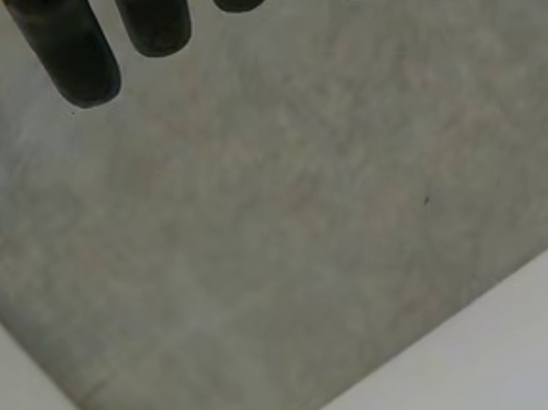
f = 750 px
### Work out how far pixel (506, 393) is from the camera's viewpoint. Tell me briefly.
Roughly 46.6 centimetres from the viewpoint.

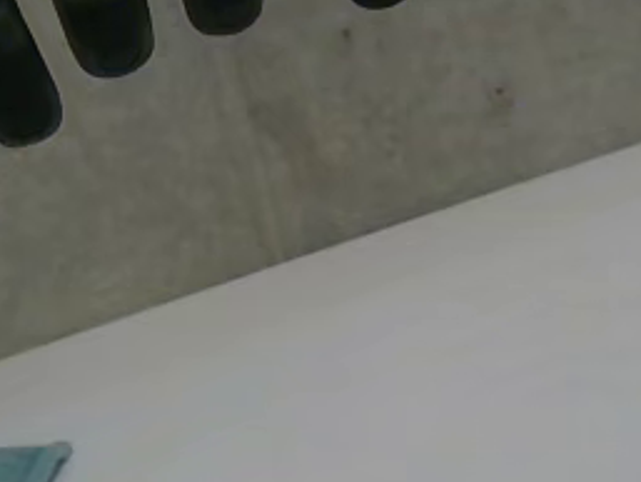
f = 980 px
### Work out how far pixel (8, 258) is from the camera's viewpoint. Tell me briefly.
Roughly 73.5 centimetres from the viewpoint.

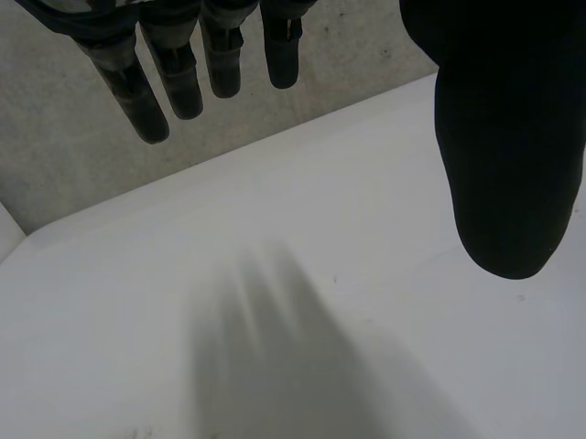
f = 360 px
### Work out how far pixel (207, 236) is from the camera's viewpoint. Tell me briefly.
Roughly 38.0 centimetres from the viewpoint.

